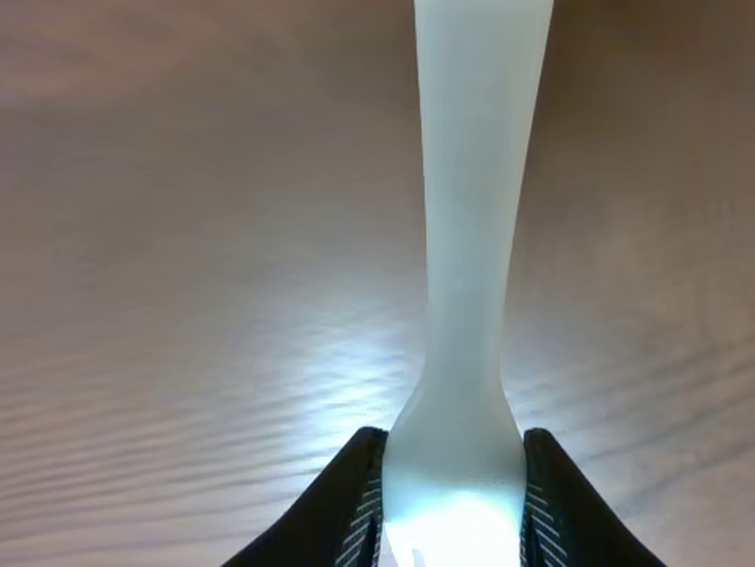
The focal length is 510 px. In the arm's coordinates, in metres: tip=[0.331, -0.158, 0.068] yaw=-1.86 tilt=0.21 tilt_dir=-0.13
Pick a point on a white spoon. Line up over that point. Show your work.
White spoon: at (452, 473)
Going straight down, the gripper lands at: (448, 469)
Error right in the picture: about 0.000 m
Error up in the picture: about 0.000 m
Picture right, in the arm's axes = (cos(yaw), sin(yaw)) = (cos(-1.86), sin(-1.86)) = (-0.285, -0.958)
Picture up, in the arm's axes = (-sin(yaw), cos(yaw)) = (0.958, -0.285)
Move = error right * picture right + error up * picture up = 0.000 * (-0.285, -0.958) + 0.000 * (0.958, -0.285) = (0.000, 0.000) m
Goal = tip + move = (0.331, -0.158) + (0.000, 0.000) = (0.331, -0.158) m
Distance to move = sqrt(0.000^2 + 0.000^2) = 0.000 m
Already lined up (within 0.02 m)? 0.000 < 0.02, so yes
